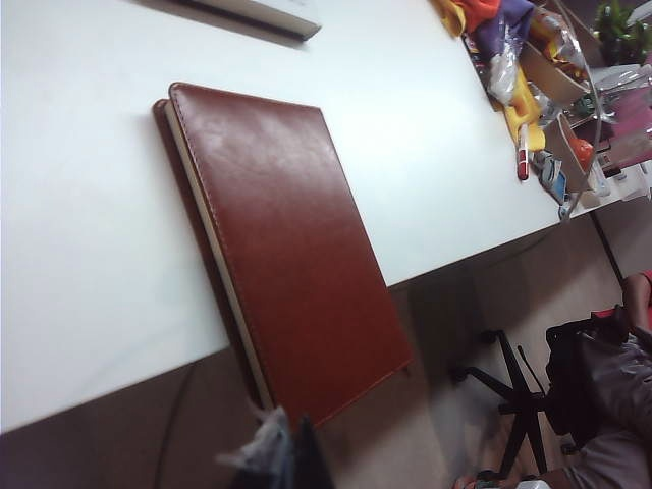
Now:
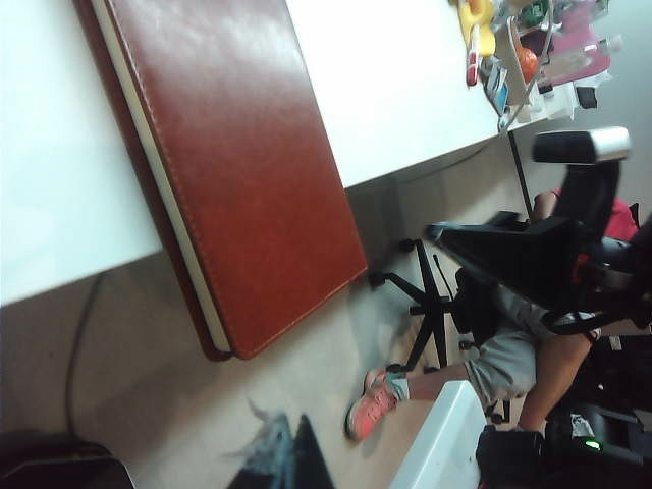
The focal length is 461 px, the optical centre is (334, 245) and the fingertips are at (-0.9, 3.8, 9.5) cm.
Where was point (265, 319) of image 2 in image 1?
[313, 405]
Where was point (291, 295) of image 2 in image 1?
[337, 384]
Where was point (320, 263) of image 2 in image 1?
[364, 354]
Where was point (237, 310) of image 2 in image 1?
[287, 395]
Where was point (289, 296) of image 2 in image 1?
[335, 385]
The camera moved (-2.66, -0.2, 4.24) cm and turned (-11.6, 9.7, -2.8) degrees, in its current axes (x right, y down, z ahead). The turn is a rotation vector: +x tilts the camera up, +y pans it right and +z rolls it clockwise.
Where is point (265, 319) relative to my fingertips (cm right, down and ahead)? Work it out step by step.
Match in image 1: (313, 405)
Lens distortion: small
With the camera's turn undone = (313, 405) rotated by (11.6, -9.7, 2.8) degrees = (231, 305)
Parallax in x = 231 - 265 = -34 px
Pixels from centre = 231 - 334 = -103 px
Depth = (focal length * move right - pixels from centre * move ahead) / parallax = (461 * (-2.66) - (-103) * 4.24) / (-34) = (-1226.26 - (-436.72)) / (-34) = -789.54 / (-34) = 23.2 cm
Right of the camera = (x - centre x) * depth / focal length = (265 - 334) * 23.2 / 461 = -3.5 cm
Down from the camera = (y - centre y) * depth / focal length = (319 - 245) * 23.2 / 461 = 3.7 cm
From the fingertips = (right, down, depth) - fingertips = (-3.5, 3.7, 23.2) - (-0.9, 3.8, 9.5) = (-2.6, -0.1, 13.7) cm
Between the fingers? no
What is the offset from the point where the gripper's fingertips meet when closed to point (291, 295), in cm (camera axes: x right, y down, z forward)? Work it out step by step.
Match in image 1: (337, 384)
Lens distortion: small
With the camera's turn undone = (337, 384) rotated by (11.6, -9.7, 2.8) degrees = (255, 286)
Parallax in x = 255 - 291 = -36 px
Pixels from centre = 255 - 334 = -79 px
Depth = (focal length * move right - pixels from centre * move ahead) / parallax = (461 * (-2.66) - (-79) * 4.24) / (-36) = (-1226.26 - (-334.96)) / (-36) = -891.3 / (-36) = 24.8 cm
Right of the camera = (x - centre x) * depth / focal length = (291 - 334) * 24.8 / 461 = -2.3 cm
Down from the camera = (y - centre y) * depth / focal length = (295 - 245) * 24.8 / 461 = 2.7 cm
From the fingertips = (right, down, depth) - fingertips = (-2.3, 2.7, 24.8) - (-0.9, 3.8, 9.5) = (-1.4, -1.1, 15.3) cm
Between the fingers? no
